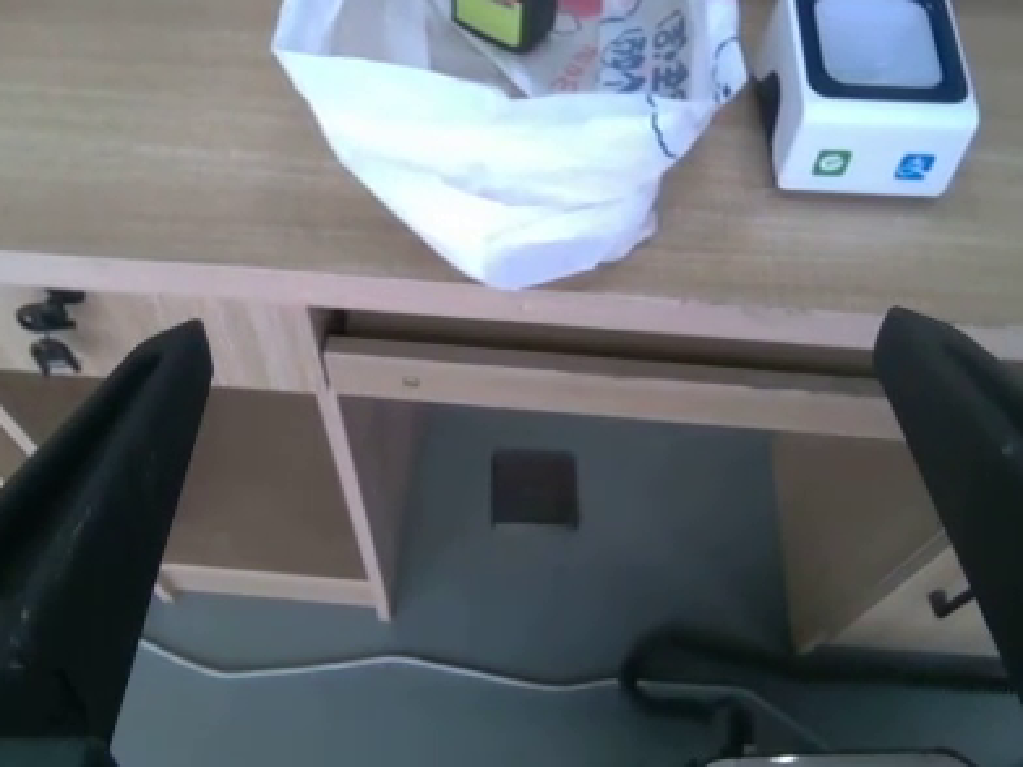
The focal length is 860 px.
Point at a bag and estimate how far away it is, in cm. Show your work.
Position in the image: (515, 152)
Edges: (301, 92), (734, 92)
Apparent size = 734 − 301 = 433 px
True size ≈ 22.0 cm
Depth = focal length × true size / apparent size = 860 × 22.0 / 433 = 43.7 cm
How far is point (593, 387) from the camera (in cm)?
55.0
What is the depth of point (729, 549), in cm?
113.4
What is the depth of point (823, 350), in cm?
53.5
